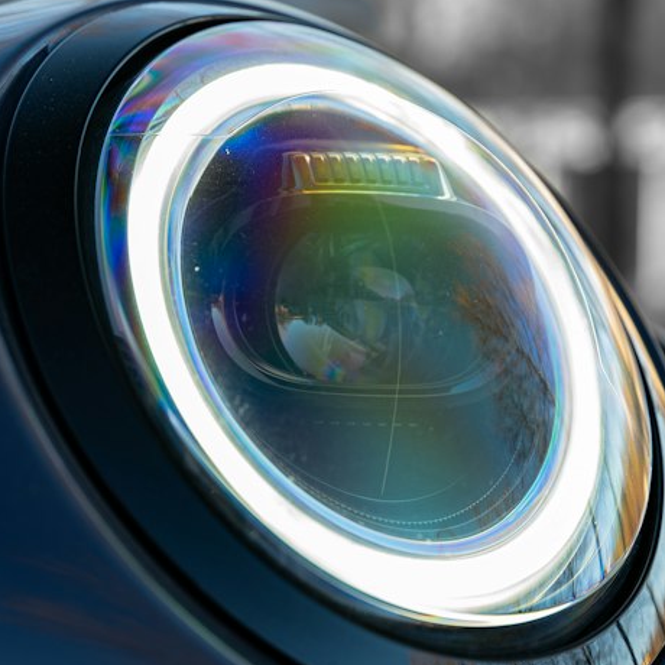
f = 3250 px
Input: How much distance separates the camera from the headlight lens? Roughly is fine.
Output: 100 cm
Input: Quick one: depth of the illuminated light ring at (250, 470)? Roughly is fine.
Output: 95 cm
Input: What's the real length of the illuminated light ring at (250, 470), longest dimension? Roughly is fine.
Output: 21 cm
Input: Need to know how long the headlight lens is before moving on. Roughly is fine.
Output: 21 cm
